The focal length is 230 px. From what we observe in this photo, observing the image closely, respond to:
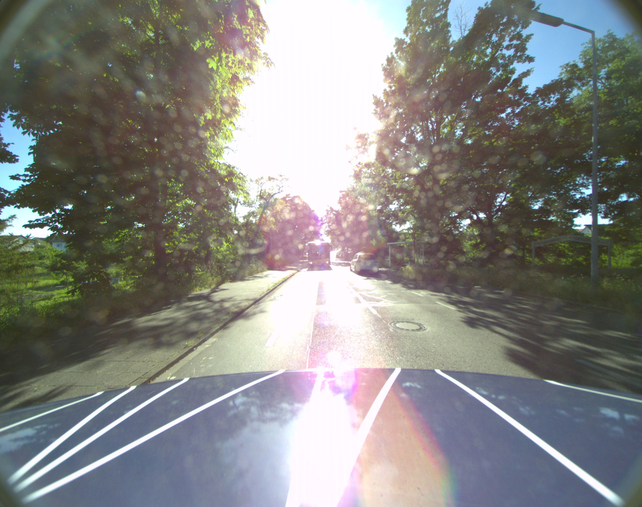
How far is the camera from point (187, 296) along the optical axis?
8471 mm

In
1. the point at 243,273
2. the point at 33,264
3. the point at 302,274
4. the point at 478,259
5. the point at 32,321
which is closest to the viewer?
the point at 32,321

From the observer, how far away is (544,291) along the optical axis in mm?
7697

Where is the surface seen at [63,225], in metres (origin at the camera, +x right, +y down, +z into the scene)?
(-8.47, -0.99, 7.38)

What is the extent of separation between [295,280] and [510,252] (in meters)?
19.2

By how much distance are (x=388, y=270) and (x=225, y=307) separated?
621 inches

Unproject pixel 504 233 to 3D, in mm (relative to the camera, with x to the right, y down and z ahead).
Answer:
(16843, -2063, 20825)

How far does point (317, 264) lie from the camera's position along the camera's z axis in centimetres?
2532

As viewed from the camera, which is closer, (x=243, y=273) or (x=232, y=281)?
(x=232, y=281)

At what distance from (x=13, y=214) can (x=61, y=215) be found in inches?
134

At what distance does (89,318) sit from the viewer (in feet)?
16.7

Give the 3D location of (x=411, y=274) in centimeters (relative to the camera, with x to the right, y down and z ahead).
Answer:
(528, 108, 1340)

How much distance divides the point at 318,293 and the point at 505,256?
66.2ft

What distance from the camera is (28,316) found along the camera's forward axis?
14.9ft

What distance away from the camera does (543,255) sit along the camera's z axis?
22.7 m

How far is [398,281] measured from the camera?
1285 cm

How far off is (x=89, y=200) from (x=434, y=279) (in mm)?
14447

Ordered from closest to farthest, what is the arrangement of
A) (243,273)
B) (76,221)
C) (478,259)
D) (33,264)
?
(76,221)
(33,264)
(243,273)
(478,259)

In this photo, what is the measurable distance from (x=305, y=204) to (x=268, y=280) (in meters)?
31.4

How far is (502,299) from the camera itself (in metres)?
7.91

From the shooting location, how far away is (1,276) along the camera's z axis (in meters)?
8.04

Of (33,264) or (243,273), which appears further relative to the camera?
(243,273)

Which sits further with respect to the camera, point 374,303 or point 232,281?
point 232,281
